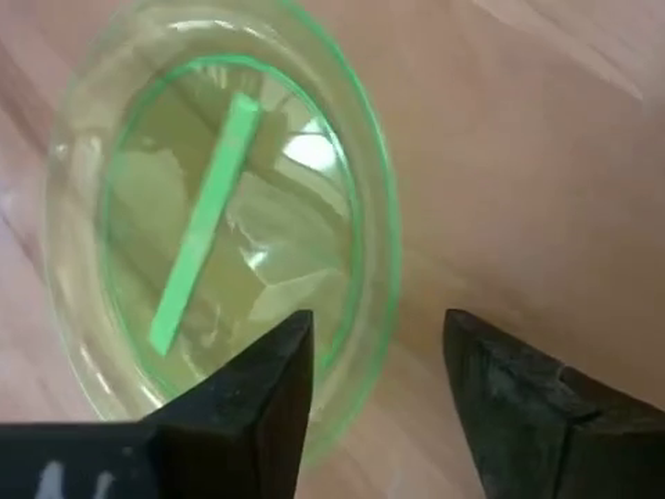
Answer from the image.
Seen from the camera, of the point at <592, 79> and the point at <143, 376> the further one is the point at <143, 376>.
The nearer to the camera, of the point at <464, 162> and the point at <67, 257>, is the point at <464, 162>.
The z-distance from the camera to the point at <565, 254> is ninety-four millimetres.
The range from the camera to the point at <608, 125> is eighty-eight millimetres.
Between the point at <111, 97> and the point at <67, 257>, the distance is seventy-five millimetres.
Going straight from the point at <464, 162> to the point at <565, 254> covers thirty millimetres.
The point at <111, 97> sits one hundred eighty-one millimetres from the camera.
